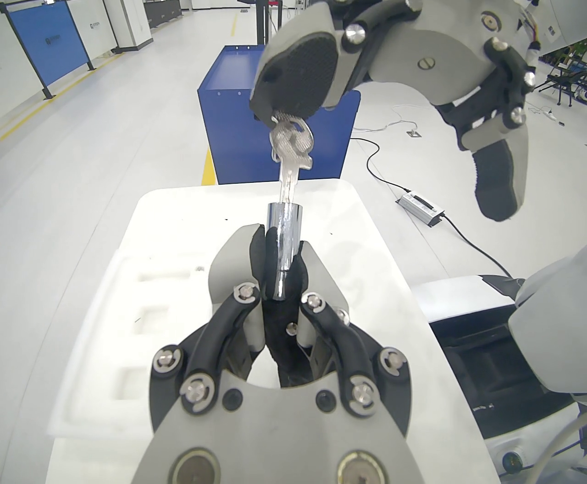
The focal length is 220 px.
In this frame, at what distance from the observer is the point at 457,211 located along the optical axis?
1.53 m

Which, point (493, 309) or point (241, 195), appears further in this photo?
point (493, 309)

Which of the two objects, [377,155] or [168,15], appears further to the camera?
[168,15]

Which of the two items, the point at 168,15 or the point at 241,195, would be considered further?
the point at 168,15

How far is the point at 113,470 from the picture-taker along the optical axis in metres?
0.24

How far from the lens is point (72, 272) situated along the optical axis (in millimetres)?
1112

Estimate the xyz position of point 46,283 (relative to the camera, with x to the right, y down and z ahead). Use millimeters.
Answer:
(-1225, 190, 1067)

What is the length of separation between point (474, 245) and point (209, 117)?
5.346 feet

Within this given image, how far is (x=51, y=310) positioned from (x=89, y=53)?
5.19 m

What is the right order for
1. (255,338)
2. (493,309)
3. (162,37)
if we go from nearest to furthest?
(255,338), (493,309), (162,37)

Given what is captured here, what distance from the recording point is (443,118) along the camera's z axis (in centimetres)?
12.6

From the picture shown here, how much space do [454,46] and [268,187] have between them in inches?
22.02

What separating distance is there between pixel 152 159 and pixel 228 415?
2.17 meters

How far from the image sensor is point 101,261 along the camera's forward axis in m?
1.16

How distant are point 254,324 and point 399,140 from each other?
2672 millimetres

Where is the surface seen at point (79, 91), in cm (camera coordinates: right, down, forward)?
(-295.4, -227.1, 294.2)

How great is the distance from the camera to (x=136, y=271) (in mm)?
403

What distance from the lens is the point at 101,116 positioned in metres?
2.35

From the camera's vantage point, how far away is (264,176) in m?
0.69

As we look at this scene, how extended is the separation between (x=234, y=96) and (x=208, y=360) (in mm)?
620

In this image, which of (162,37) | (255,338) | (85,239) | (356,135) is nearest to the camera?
(255,338)

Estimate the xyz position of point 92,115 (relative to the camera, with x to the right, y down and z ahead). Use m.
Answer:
(-2.192, -1.528, 2.391)

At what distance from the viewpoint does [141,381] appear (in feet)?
0.96
